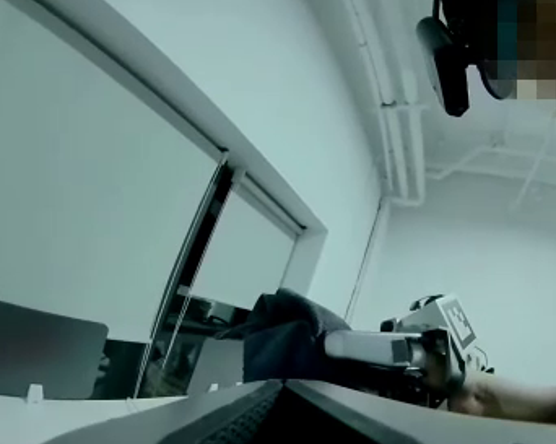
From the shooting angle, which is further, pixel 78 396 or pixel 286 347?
pixel 78 396

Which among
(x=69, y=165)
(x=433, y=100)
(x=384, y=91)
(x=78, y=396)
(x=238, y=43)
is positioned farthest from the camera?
(x=433, y=100)

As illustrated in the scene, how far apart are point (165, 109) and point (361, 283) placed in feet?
7.248

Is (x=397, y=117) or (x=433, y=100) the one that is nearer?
(x=397, y=117)

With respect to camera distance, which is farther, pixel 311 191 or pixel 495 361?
pixel 495 361

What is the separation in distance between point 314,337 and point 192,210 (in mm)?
880

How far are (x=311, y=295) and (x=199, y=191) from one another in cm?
97.0

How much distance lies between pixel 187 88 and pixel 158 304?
78.5cm

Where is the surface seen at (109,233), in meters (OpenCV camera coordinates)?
(-0.539, 0.022, 0.702)

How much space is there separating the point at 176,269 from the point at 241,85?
754 millimetres

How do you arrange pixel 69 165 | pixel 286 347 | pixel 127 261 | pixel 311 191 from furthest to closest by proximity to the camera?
pixel 311 191, pixel 127 261, pixel 69 165, pixel 286 347

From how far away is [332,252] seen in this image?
1.726 meters

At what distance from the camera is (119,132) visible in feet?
2.320

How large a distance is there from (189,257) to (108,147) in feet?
1.789

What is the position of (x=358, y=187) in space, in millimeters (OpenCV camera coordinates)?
(675, -298, 2039)

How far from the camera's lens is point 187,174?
0.932 metres

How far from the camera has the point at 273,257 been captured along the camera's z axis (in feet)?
4.923

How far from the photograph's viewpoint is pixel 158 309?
2.791ft

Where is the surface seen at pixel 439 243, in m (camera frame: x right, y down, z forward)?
(1.715, 0.178, 2.335)

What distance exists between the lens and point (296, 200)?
4.440 feet

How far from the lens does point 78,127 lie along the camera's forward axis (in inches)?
23.71

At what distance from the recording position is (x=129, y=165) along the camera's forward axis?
74.3cm

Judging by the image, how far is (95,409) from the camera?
454 mm
